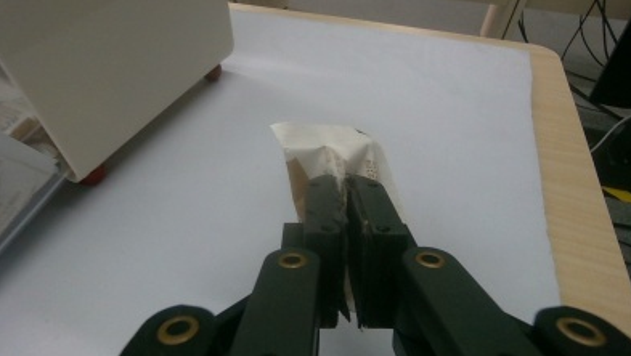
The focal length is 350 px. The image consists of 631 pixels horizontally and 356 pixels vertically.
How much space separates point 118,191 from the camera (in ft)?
0.628

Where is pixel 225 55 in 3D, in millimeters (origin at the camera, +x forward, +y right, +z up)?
(261, -68, 93)

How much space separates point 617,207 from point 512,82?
1.175 metres

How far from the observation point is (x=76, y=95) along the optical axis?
0.159 metres

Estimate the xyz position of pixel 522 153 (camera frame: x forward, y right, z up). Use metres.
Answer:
(0.224, 0.132, 0.016)

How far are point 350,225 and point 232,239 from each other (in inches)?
3.84

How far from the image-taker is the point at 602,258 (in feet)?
0.624

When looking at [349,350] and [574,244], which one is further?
[574,244]

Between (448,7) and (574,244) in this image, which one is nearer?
(574,244)

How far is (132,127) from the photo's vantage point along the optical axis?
0.197 m

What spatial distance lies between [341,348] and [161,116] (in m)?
0.191

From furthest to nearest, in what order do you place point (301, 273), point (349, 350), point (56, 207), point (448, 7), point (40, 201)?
point (448, 7)
point (56, 207)
point (40, 201)
point (349, 350)
point (301, 273)

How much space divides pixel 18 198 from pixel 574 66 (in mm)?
2051

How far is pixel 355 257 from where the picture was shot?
0.084 metres

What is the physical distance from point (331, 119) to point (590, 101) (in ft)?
4.918

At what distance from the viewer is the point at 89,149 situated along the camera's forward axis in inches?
6.80

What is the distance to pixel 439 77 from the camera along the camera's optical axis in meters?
0.286

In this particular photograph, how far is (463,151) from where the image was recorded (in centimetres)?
22.3

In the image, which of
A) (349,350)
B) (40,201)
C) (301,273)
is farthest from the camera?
(40,201)

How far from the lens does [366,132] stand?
234 millimetres

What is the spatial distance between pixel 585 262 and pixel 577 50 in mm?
1915

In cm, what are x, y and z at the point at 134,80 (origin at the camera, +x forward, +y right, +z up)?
(18.8, -9.9, 5.3)
